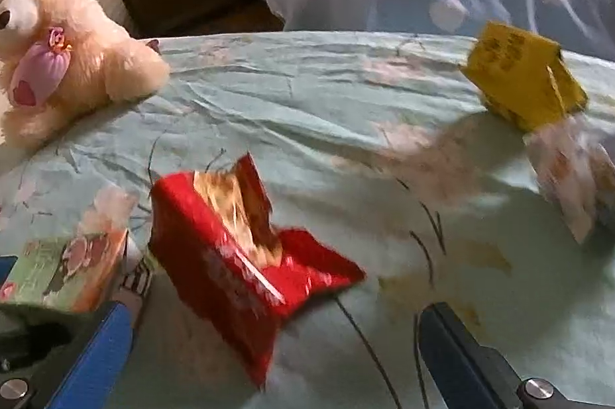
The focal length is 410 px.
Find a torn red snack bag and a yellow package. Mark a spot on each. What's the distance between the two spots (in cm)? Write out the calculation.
Torn red snack bag: at (238, 272), depth ≈ 12.6 cm
Yellow package: at (519, 69), depth ≈ 16.5 cm
Offset across the image ≈ 15.5 cm
Depth offset = 16.5 - 12.6 = 3.9 cm
Distance = √(offset across the image² + depth offset²) = √(15.5² + 3.9²) = 16.0 cm
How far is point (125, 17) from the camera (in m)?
1.867
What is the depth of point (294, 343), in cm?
15.1
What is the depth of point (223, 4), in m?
1.934
